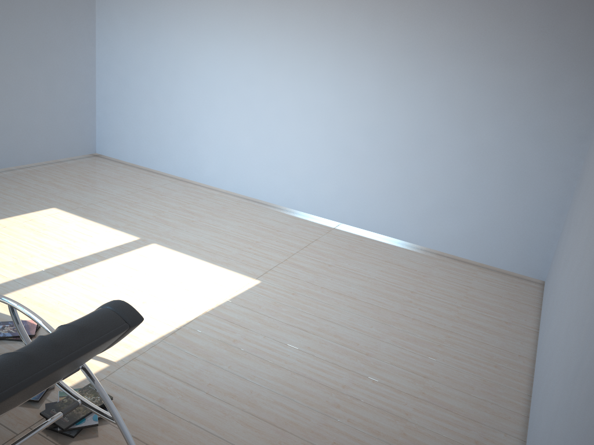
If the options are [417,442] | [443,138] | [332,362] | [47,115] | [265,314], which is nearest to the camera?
[417,442]

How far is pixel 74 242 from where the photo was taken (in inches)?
188

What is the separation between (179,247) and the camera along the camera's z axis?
498cm

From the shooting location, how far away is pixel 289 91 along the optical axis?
6.04 meters

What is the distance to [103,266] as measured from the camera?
4413 millimetres

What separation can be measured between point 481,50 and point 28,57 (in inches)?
209

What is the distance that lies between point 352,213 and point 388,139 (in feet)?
3.19

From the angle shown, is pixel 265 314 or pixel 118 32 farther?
pixel 118 32

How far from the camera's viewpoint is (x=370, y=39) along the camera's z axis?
5.46 metres

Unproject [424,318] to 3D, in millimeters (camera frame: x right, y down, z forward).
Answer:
(1064, 798, 4278)

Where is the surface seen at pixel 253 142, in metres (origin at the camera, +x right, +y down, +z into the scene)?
(-0.54, -1.00, 6.43)

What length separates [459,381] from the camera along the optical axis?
3.50 m

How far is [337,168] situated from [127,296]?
116 inches

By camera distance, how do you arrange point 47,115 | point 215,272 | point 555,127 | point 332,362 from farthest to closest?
point 47,115, point 555,127, point 215,272, point 332,362

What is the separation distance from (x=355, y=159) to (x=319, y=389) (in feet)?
10.6

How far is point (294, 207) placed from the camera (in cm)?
639

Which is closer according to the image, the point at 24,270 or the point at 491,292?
the point at 24,270

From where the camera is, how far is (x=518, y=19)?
4796 millimetres

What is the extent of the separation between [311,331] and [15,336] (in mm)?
1997

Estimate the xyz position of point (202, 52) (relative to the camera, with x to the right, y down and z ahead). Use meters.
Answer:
(-1.18, -2.13, 6.44)

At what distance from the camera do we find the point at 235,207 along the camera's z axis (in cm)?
633

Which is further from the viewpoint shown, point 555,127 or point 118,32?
point 118,32

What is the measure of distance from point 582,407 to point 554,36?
3993mm
